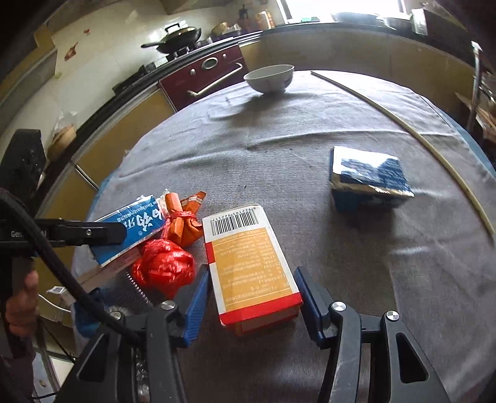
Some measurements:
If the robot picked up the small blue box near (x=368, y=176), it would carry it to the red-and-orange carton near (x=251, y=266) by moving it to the left in the frame.
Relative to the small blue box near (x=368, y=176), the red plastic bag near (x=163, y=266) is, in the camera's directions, 16.3 centimetres left, 7.2 centimetres down and 1.4 centimetres forward.
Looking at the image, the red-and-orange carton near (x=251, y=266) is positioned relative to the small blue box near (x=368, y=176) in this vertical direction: down.
